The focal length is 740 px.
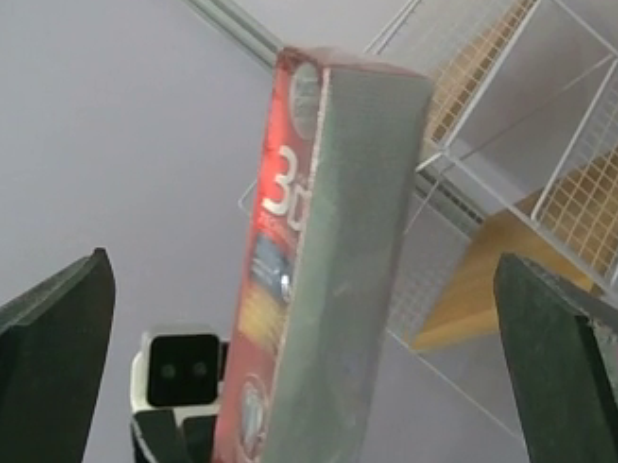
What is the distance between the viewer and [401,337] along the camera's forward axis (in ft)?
2.969

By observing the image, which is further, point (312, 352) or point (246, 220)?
point (246, 220)

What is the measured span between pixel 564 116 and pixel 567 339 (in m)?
0.689

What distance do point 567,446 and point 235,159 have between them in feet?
2.655

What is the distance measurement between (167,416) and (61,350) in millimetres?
276

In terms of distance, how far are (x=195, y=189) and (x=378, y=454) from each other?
0.374m

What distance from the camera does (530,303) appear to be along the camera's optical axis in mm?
130

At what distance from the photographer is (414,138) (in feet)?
0.827

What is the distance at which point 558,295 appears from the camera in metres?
0.118

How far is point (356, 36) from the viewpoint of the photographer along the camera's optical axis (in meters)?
0.846

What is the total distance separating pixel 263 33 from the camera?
92.9cm

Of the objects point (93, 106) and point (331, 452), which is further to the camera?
point (93, 106)

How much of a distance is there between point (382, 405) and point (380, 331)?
635 mm

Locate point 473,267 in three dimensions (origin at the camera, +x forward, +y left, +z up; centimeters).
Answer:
(79.2, -17.5, -3.7)

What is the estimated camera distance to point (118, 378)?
2.625 ft

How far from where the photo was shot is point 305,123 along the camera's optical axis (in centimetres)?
25.1

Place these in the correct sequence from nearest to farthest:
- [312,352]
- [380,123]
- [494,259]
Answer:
1. [380,123]
2. [312,352]
3. [494,259]

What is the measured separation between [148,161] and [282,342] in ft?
2.095

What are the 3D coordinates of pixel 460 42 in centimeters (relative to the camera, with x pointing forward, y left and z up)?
(74.2, -15.5, 19.4)

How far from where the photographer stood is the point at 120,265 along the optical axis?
0.831 meters

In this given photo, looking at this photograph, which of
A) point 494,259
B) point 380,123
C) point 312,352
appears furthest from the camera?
point 494,259

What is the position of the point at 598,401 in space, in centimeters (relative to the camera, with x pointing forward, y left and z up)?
(10.1, -3.9, -2.3)

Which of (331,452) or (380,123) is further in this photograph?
(331,452)
